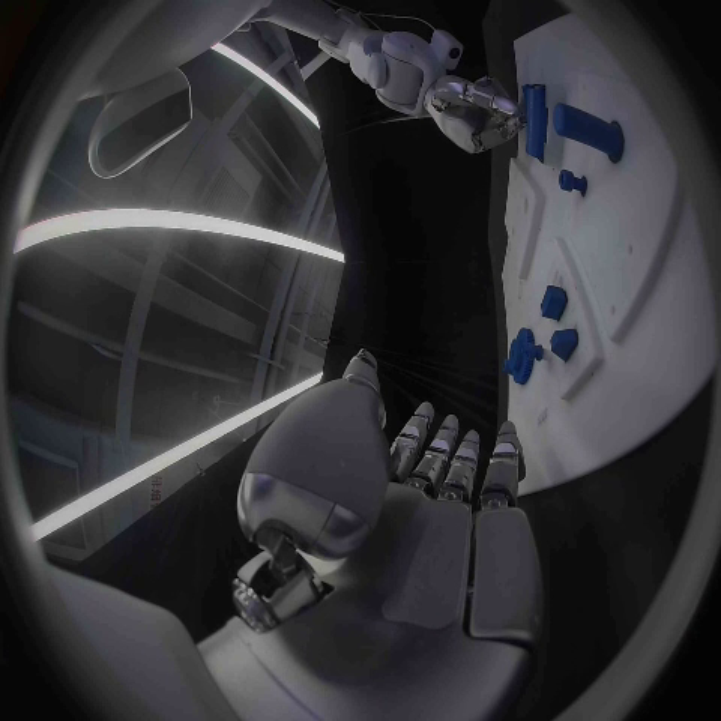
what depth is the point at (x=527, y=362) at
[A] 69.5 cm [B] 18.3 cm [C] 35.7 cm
B
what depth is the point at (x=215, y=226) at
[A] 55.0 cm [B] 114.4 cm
B
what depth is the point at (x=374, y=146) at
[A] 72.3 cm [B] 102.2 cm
B
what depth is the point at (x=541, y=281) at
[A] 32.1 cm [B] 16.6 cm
B
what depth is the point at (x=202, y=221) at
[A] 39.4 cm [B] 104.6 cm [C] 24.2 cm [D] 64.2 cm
B
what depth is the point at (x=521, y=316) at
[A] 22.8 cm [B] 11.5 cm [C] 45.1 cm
A
